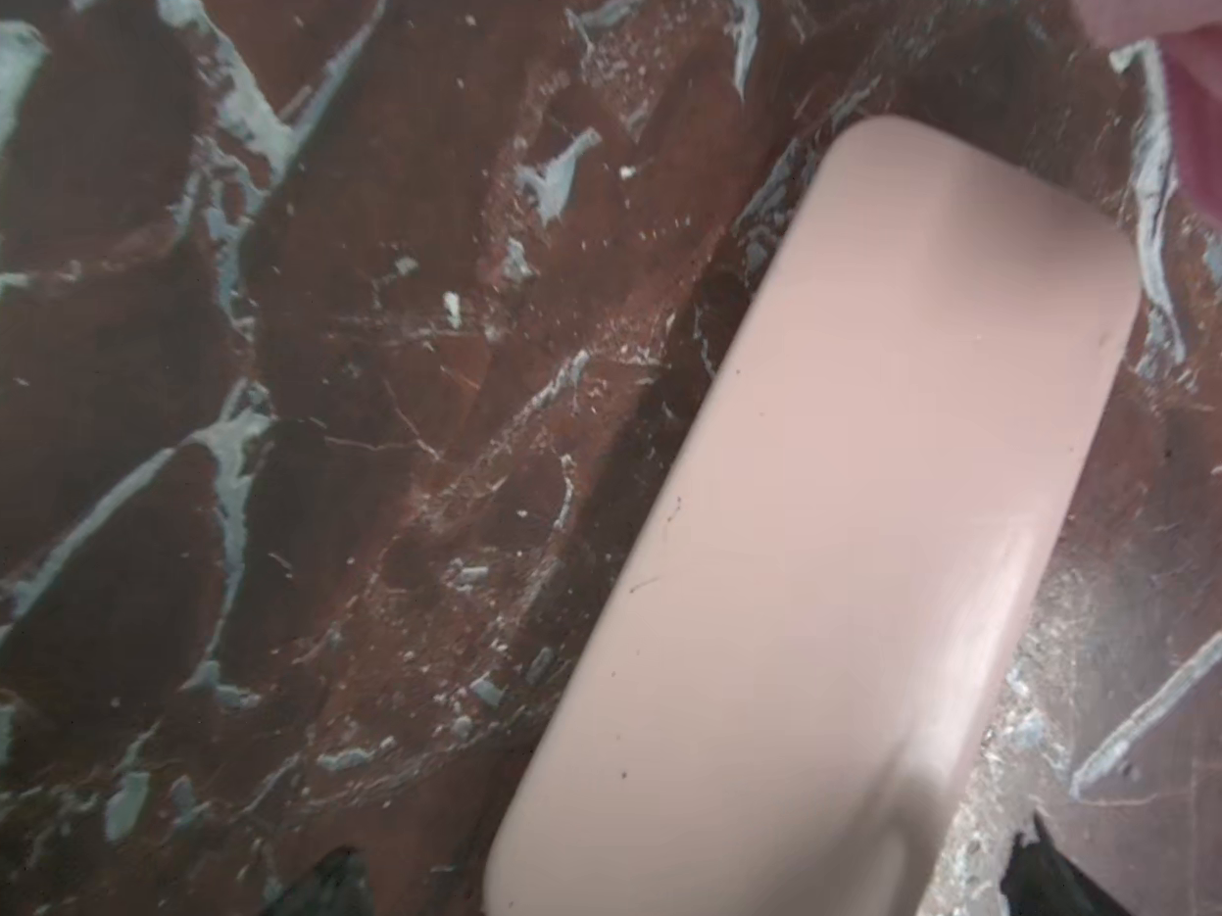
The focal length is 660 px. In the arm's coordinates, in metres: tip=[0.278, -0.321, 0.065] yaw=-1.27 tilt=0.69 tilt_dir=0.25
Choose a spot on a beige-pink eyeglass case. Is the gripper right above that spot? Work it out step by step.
Beige-pink eyeglass case: at (726, 823)
Going straight down, the gripper lands at: (686, 845)
Gap right in the image ~ 0.006 m
Gap up in the image ~ 0.003 m
Image right, in the arm's axes = (cos(yaw), sin(yaw)) = (cos(-1.27), sin(-1.27)) = (0.296, -0.955)
Image up, in the arm's axes = (-sin(yaw), cos(yaw)) = (0.955, 0.296)
Move = gap right * image right + gap up * image up = 0.006 * (0.296, -0.955) + 0.003 * (0.955, 0.296) = (0.005, -0.005) m
Goal = tip + move = (0.278, -0.321) + (0.005, -0.005) = (0.283, -0.326) m
Length of the move = sqrt(0.005**2 + (-0.005)**2) = 0.007 m
Lined up (within 0.02 m)? 0.007 < 0.02, so yes
